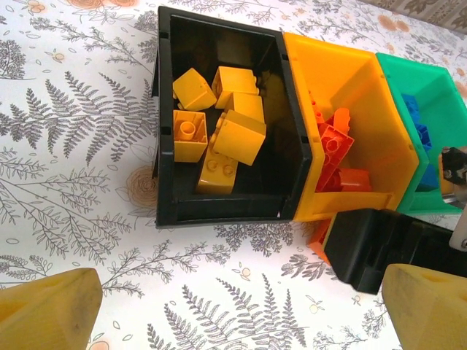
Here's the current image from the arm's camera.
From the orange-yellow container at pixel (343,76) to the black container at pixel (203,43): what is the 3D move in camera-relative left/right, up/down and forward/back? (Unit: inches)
6.2 in to the left, 0.4 in up and 2.6 in back

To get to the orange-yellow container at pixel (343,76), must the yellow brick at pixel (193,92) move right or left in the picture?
Right

